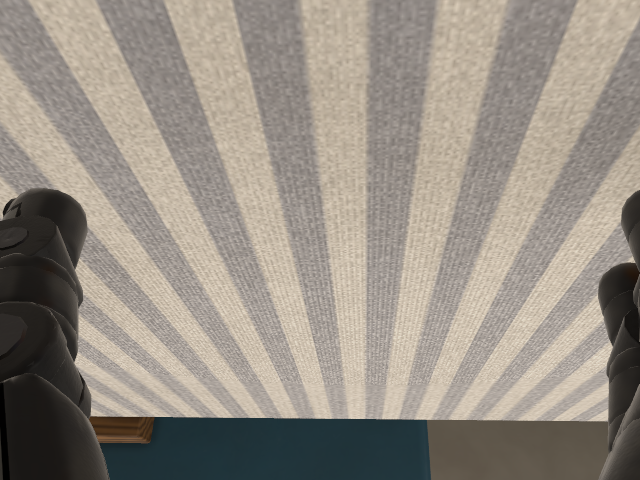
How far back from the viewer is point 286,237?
1.820 ft

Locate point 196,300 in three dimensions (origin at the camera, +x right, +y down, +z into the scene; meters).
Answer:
(-0.159, 0.078, 0.702)

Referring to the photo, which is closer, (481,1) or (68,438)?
(68,438)

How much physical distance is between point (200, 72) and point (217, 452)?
2.234m

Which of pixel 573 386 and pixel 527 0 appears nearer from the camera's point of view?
pixel 527 0

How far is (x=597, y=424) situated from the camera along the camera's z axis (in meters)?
4.140

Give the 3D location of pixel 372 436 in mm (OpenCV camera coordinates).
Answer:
(223, 834, 2309)

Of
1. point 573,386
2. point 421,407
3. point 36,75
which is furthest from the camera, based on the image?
point 421,407

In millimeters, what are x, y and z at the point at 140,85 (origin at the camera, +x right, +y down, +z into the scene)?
(-124, -107, 376)

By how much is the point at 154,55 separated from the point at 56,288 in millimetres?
282

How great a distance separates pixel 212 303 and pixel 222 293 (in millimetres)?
38

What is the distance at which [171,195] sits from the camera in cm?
49.3

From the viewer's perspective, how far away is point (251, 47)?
1.132ft

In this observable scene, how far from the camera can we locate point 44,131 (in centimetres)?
42.0

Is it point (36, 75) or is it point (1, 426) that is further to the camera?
point (36, 75)

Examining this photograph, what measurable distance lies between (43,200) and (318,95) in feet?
0.897

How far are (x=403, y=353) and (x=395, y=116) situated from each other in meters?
0.551

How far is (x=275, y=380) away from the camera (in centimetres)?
102.8

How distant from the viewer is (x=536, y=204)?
1.613 feet

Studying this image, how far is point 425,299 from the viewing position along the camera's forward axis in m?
0.682

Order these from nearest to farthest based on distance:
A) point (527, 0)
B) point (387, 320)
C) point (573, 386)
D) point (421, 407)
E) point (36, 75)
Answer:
point (527, 0), point (36, 75), point (387, 320), point (573, 386), point (421, 407)

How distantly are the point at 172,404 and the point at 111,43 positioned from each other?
102.7 centimetres

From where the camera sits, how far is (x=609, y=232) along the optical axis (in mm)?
531
